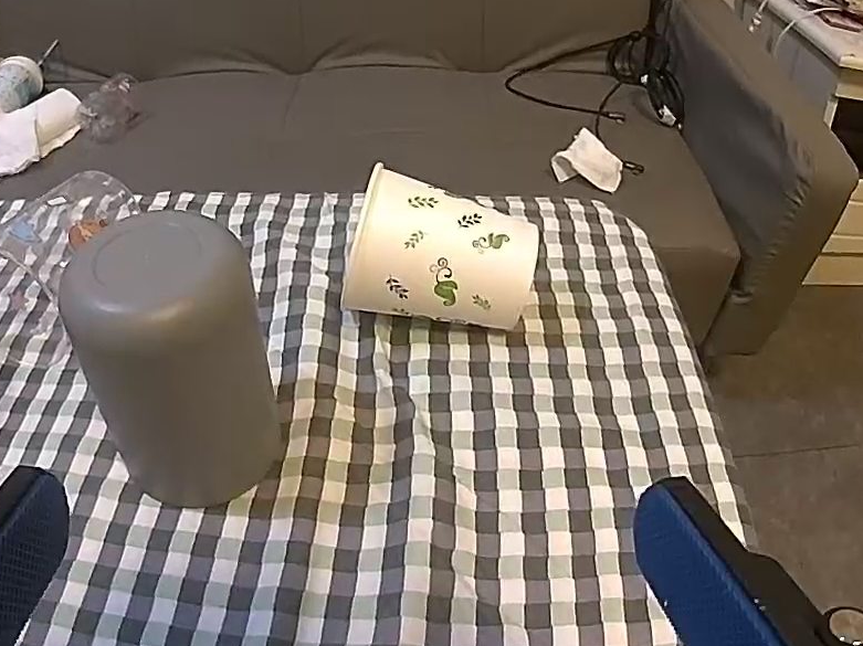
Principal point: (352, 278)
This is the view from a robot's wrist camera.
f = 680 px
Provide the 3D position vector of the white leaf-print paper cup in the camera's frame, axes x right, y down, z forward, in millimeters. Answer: (33, -12, 298)
